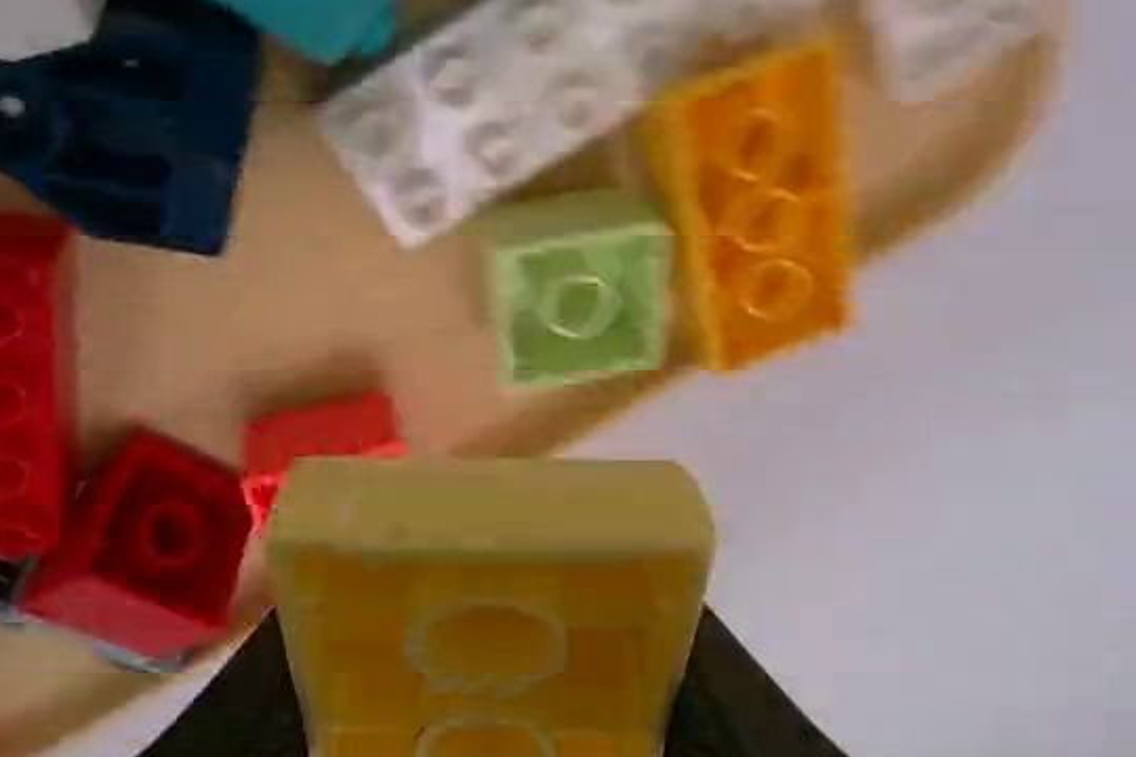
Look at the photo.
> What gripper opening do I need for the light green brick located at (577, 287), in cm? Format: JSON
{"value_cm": 3.5}
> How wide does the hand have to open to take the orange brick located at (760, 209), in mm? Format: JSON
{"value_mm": 35}
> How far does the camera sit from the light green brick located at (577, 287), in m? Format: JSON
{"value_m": 0.159}
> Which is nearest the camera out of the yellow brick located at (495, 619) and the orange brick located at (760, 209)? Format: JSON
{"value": "yellow brick"}
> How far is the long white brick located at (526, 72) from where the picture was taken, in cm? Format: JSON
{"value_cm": 14.6}
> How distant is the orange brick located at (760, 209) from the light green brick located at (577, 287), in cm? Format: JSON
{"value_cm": 4.0}
